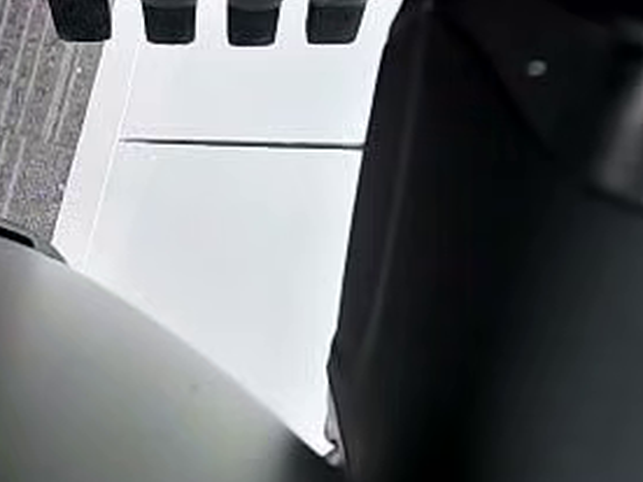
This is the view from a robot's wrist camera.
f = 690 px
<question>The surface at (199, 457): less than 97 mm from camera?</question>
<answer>Yes</answer>
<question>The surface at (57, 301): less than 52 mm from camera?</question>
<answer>No</answer>
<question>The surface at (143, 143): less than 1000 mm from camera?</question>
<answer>Yes</answer>
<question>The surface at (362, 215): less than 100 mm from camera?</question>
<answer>Yes</answer>
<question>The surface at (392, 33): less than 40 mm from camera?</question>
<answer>No</answer>
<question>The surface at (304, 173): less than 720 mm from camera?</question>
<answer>Yes</answer>
